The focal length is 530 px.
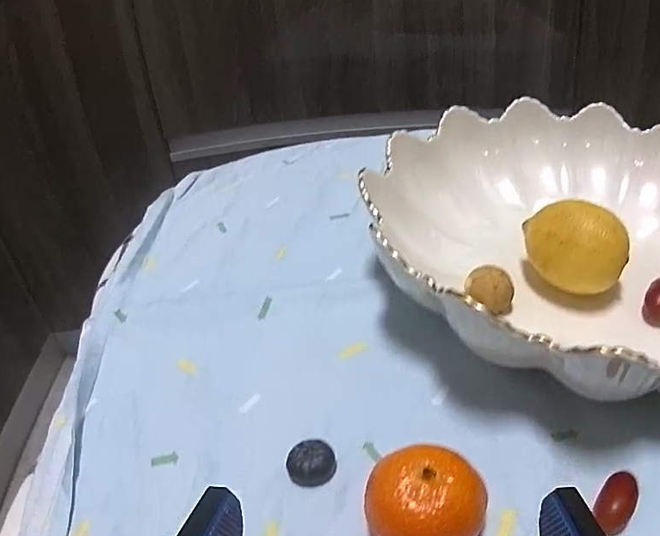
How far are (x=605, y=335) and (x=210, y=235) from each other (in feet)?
0.912

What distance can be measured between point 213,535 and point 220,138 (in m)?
0.697

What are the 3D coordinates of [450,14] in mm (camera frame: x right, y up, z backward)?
(142, 331, -613)

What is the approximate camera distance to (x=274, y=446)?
232mm

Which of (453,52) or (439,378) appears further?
(453,52)

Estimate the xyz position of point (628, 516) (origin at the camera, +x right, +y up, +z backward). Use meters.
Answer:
(0.118, -0.096, -0.168)

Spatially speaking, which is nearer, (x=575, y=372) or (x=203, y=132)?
(x=575, y=372)

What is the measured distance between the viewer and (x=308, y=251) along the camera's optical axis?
14.02 inches

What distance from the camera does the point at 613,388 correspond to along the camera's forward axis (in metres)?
0.185

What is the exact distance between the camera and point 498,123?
0.374m

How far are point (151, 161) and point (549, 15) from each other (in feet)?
1.937

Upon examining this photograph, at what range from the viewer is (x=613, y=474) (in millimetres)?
184

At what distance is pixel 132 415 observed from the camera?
25.5 centimetres

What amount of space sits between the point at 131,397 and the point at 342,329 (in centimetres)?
12.3

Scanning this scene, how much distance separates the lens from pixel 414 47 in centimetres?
64.6

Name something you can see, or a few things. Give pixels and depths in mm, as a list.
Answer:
- blueberry (311, 463): 211 mm

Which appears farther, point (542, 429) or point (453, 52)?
point (453, 52)

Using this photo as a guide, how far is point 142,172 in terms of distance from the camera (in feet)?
2.526
